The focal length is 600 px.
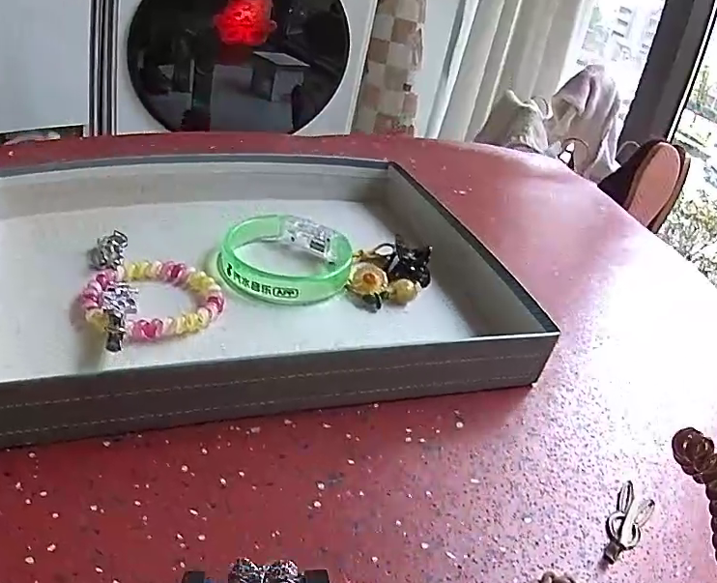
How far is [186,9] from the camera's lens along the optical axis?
1.124m

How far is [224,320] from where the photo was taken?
0.291 m

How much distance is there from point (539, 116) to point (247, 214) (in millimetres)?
771

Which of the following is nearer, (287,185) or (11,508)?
(11,508)

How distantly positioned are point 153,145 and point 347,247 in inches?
9.36

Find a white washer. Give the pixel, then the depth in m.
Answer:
(251, 6), 1.183 m

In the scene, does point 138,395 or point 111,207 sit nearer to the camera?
point 138,395

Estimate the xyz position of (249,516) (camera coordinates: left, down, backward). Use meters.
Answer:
(0.039, 0.082, -0.205)

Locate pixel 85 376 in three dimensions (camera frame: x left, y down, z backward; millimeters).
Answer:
(98, 28, -198)

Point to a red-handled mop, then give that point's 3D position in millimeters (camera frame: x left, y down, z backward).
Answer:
[101,16], at (414, -509, -907)

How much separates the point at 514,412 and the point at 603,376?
89 millimetres

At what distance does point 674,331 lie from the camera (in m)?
0.429

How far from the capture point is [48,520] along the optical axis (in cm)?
18.1

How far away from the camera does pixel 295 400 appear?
0.250 m

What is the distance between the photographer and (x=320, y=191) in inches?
17.13

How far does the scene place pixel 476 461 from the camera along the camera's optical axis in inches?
10.18

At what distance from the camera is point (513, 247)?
462 millimetres

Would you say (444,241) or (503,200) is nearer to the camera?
(444,241)

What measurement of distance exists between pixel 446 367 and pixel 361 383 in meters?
0.043
